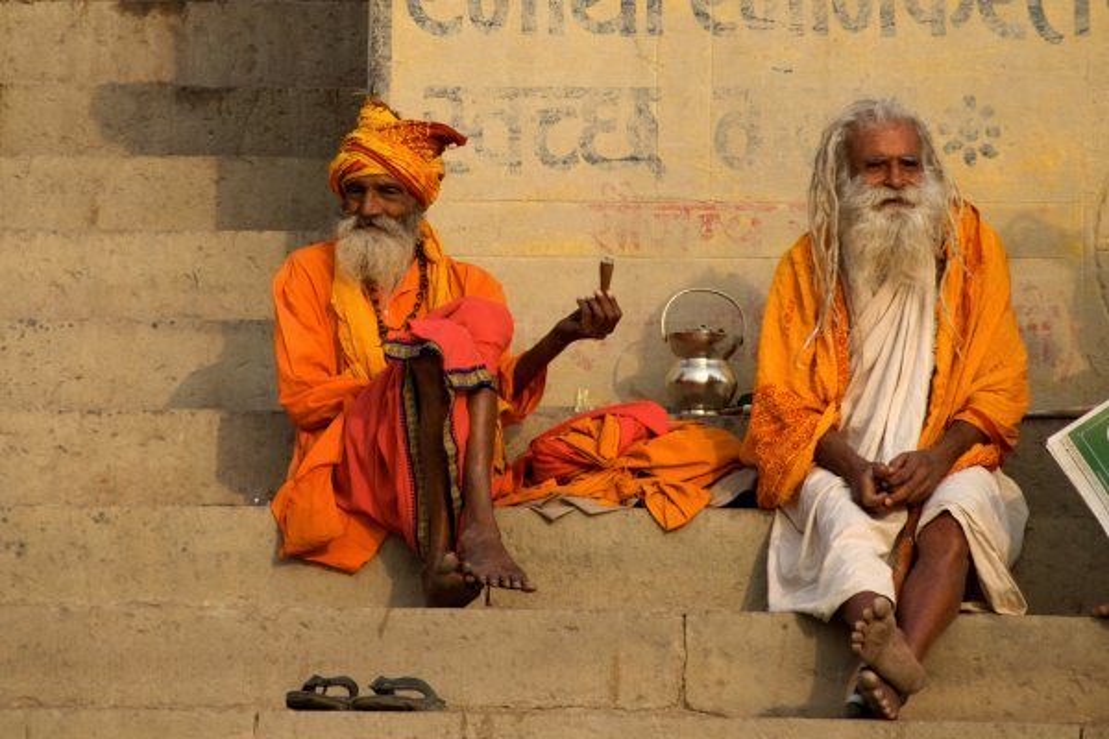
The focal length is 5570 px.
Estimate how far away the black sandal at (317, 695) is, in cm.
1421.9
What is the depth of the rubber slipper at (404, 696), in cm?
1427.3
